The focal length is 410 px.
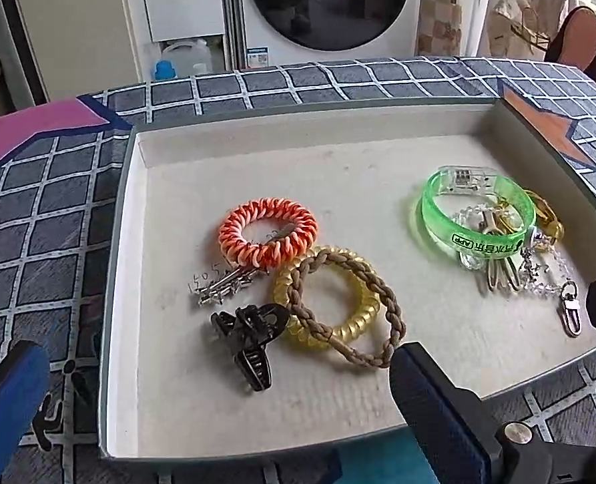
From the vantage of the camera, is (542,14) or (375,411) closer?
(375,411)

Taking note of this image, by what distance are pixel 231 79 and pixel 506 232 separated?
269 mm

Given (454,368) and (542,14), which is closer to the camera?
(454,368)

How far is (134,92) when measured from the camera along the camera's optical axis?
343mm

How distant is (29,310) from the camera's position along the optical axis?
190 mm

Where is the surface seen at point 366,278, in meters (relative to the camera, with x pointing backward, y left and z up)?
(-0.197, -0.033, -0.018)

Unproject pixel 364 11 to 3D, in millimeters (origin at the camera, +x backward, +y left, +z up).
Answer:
(-1114, -232, 693)

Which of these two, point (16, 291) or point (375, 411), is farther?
point (16, 291)

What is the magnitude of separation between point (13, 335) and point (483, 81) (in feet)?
1.54

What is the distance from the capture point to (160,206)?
0.25 m

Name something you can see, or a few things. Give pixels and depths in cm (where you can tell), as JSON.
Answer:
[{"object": "small silver clip", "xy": [221, 288], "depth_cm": 20.0}, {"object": "brown braided band", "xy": [355, 311]}, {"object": "orange coil hair tie", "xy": [266, 232]}]

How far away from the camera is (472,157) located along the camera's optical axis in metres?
0.29

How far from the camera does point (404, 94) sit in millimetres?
361

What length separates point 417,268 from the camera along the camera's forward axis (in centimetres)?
21.9

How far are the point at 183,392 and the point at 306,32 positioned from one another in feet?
3.93

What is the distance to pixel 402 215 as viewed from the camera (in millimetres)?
246

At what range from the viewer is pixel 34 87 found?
834 mm

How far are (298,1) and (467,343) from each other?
1.15 meters
